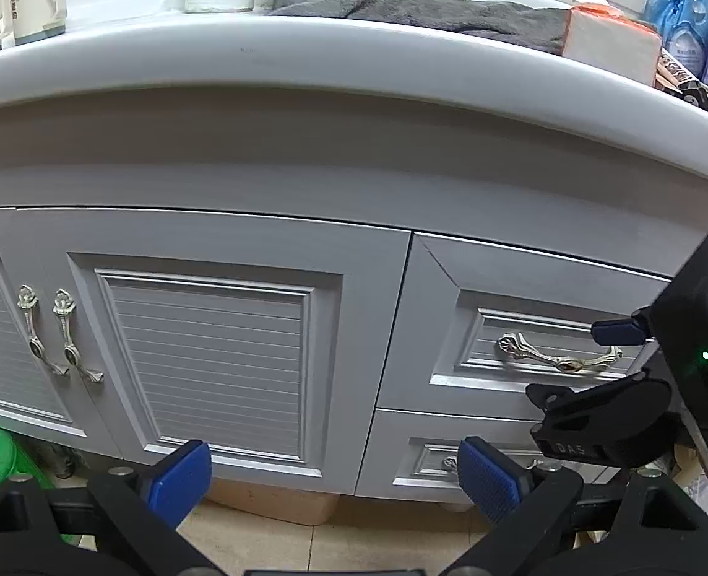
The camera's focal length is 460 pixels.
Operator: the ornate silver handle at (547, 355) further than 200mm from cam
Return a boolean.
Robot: true
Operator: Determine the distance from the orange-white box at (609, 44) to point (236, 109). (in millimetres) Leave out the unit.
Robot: 395
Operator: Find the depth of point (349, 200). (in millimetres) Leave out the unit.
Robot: 323
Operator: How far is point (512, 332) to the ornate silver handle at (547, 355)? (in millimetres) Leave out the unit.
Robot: 45
